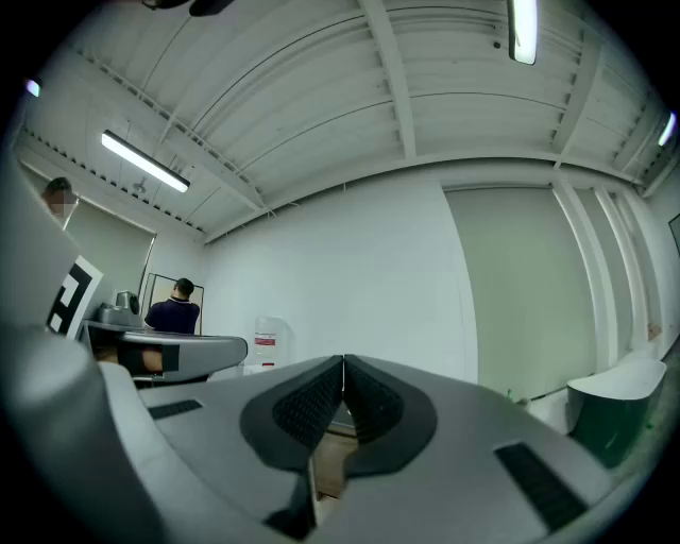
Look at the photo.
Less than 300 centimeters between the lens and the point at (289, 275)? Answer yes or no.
Yes.
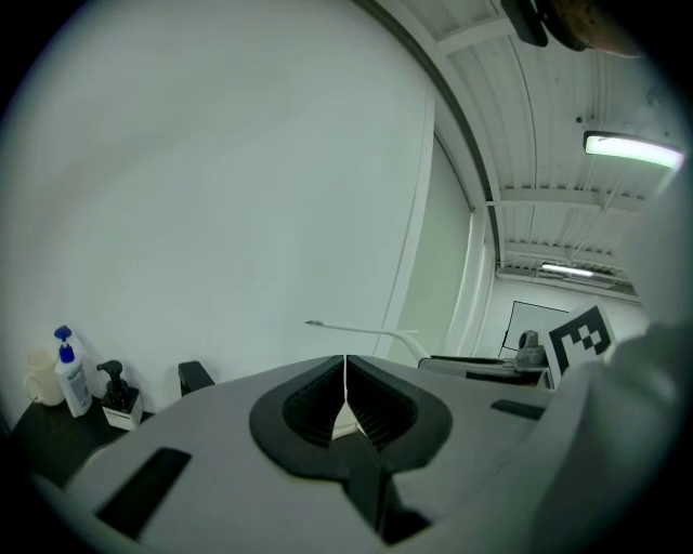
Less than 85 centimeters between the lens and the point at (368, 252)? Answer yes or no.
Yes.
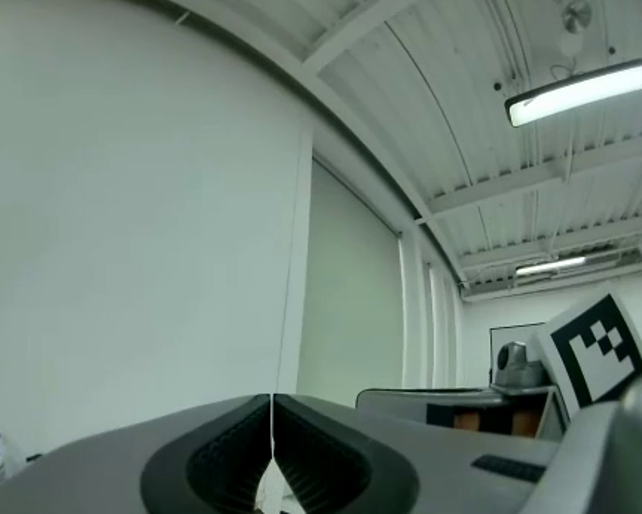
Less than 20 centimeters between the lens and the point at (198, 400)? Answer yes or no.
No.
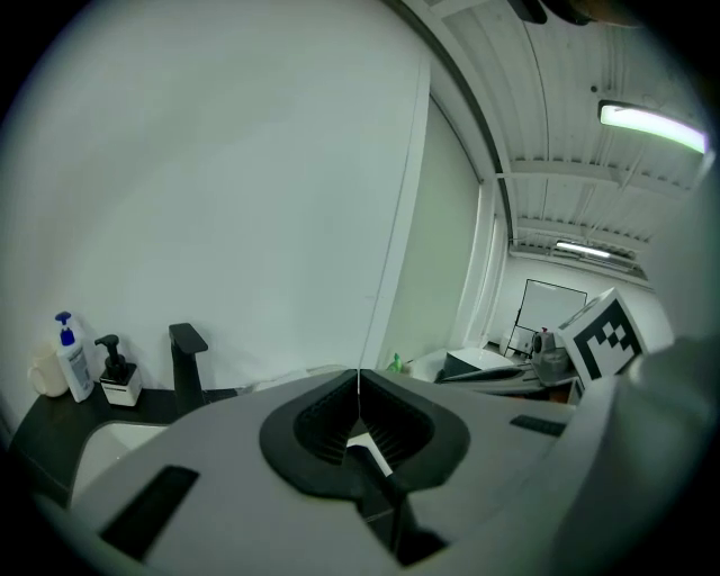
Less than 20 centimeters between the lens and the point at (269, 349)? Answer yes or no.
No.
